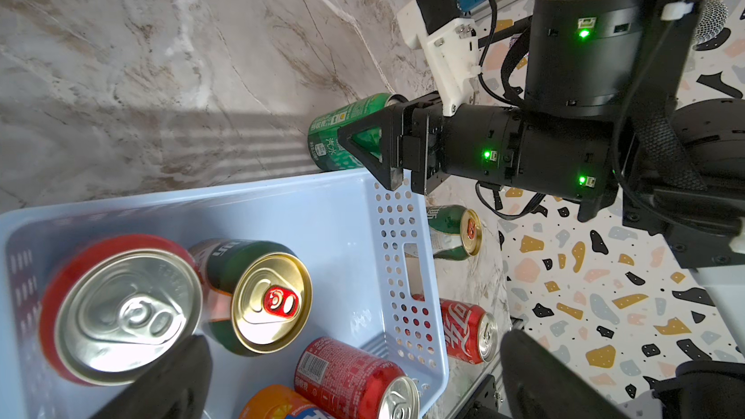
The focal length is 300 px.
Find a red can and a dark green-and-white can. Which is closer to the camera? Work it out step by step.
Red can: at (358, 386), depth ~ 24.8 cm
Dark green-and-white can: at (453, 220), depth ~ 35.5 cm
Depths: 24.8 < 35.5
Closer: red can
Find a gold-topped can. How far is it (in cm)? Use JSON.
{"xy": [254, 274], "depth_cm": 17.5}
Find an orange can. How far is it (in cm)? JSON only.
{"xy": [277, 412], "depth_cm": 24.1}
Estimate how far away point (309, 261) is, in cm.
33.3
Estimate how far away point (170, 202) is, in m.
0.177
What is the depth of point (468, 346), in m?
0.358
